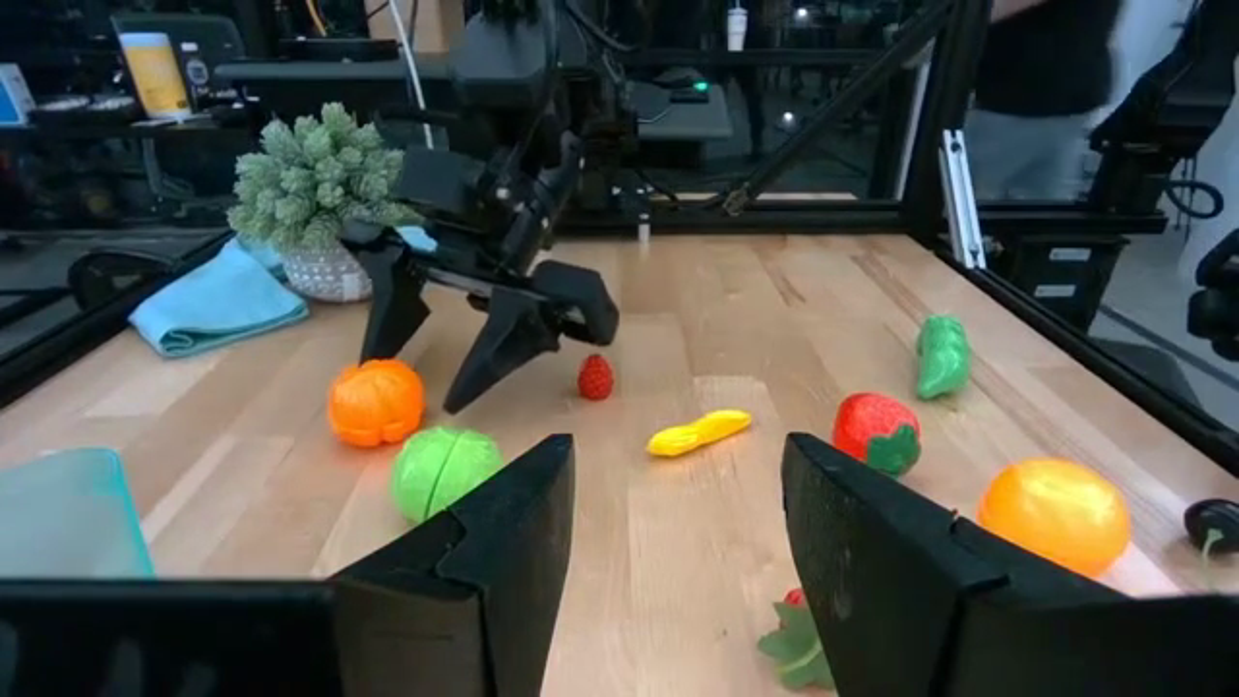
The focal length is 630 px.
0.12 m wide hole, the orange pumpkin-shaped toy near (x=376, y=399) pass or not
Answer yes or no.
yes
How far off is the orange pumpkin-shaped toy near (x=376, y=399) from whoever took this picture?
about 34.6 cm
